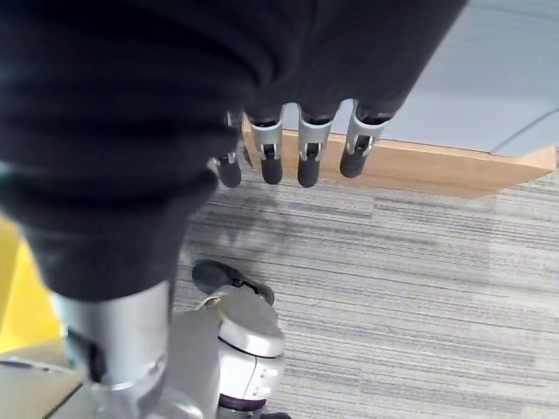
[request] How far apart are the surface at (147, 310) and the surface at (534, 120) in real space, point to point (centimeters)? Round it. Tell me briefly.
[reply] Approximately 44 cm.
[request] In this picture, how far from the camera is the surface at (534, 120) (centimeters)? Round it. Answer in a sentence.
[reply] I'd say 31 cm.
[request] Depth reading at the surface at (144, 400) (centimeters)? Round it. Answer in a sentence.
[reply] Its depth is about 11 cm.
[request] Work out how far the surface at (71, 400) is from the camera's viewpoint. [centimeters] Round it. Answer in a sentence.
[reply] Its depth is about 12 cm.
